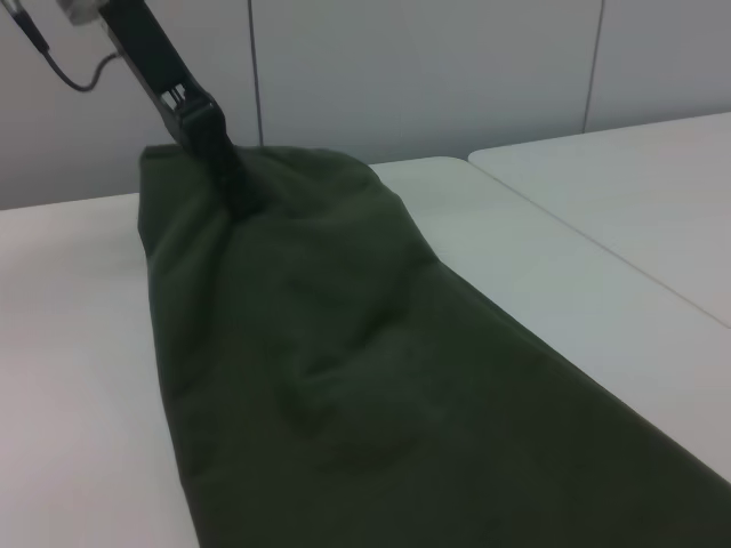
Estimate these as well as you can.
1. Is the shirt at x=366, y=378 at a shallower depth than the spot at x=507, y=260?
Yep
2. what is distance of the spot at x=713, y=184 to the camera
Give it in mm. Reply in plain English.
In camera coordinates, the spot at x=713, y=184 has a depth of 697mm.
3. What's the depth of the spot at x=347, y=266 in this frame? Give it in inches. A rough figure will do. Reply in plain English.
The camera is separated from the spot at x=347, y=266 by 19in.
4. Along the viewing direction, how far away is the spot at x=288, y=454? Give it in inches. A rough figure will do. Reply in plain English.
The spot at x=288, y=454 has a depth from the camera of 14in.
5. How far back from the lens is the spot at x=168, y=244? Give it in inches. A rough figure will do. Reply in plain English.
The range from the camera to the spot at x=168, y=244 is 20in.
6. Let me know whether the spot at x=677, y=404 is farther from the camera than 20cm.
Yep
